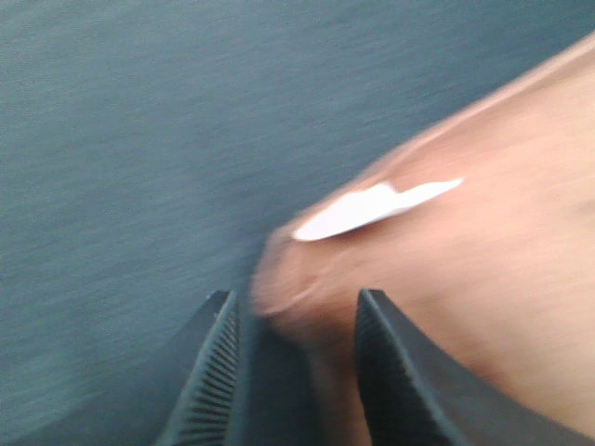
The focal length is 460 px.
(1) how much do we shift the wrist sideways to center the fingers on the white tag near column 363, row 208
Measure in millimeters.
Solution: right 24 mm
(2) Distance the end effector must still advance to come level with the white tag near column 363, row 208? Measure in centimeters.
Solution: 5 cm
